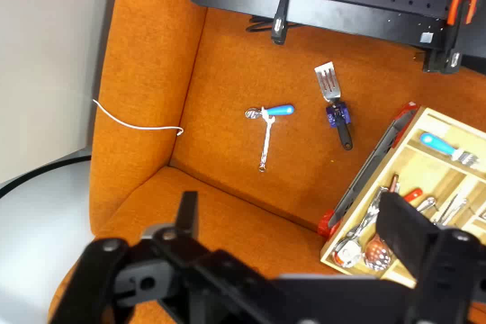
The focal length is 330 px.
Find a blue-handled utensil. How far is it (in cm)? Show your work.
Location: (437, 143)
Edges: (420, 136), (476, 163)
Size in pixels = sqrt((476 - 420)^2 + (163 - 136)^2) = 62 px
Physical size ≈ 13.4 cm
Depth = focal length * physical size / size in pixels = 330 * 13.4 / 62 = 71.3 cm
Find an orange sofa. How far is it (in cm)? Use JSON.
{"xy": [220, 76], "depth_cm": 92.5}
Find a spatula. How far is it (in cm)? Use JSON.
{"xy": [333, 96], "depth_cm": 86.0}
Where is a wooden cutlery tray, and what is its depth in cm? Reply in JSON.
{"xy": [426, 168], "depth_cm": 76.2}
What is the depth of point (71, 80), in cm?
84.2
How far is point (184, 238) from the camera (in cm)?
11.4
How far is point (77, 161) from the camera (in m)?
1.35
